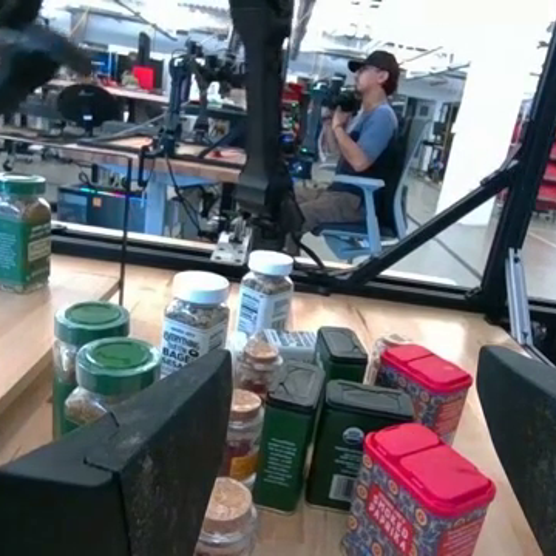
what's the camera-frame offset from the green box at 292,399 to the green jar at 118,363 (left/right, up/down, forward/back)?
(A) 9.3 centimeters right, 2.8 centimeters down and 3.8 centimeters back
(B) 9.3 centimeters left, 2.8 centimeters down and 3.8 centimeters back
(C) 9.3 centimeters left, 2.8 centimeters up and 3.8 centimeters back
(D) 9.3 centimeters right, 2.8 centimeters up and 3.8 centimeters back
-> (C)
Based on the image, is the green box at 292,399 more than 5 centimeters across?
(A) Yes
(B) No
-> (B)
